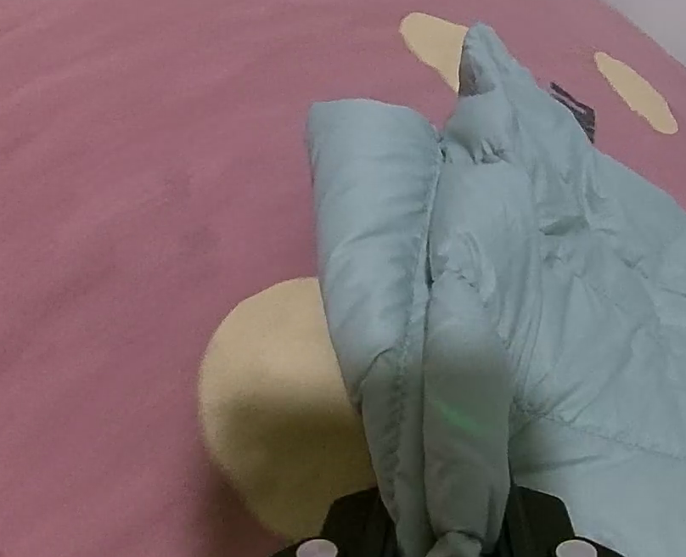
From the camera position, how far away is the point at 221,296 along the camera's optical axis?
15.3 centimetres

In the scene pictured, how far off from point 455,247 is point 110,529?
0.118 meters

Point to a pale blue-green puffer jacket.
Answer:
[620,320]

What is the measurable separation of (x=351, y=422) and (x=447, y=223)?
6.4 centimetres

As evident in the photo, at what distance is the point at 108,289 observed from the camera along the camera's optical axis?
0.463 ft

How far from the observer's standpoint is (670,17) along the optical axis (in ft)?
1.998

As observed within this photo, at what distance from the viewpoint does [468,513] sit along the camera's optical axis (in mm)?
84

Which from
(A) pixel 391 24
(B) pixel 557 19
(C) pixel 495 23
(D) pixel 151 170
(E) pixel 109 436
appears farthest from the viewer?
(B) pixel 557 19

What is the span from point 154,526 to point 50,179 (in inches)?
4.48

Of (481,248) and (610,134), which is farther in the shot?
(610,134)

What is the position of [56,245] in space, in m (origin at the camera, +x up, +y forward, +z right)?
(0.012, 0.142, -0.088)

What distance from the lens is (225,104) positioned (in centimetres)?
20.2

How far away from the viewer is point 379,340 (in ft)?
0.414

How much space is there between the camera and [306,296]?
0.163 m

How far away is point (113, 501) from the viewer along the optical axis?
0.353 feet

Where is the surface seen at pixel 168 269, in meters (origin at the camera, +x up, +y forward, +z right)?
(0.003, 0.152, -0.053)

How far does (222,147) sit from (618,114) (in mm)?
332

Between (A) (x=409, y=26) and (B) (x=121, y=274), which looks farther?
(A) (x=409, y=26)
